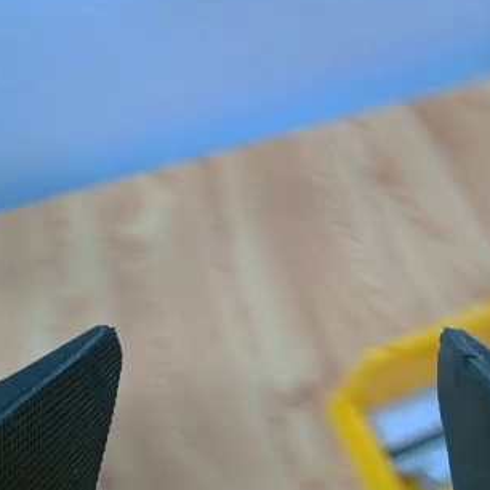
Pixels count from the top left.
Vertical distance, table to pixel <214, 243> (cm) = 0.0
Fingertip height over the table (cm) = 37.6
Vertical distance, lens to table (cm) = 50.1
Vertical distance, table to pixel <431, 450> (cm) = 1.7
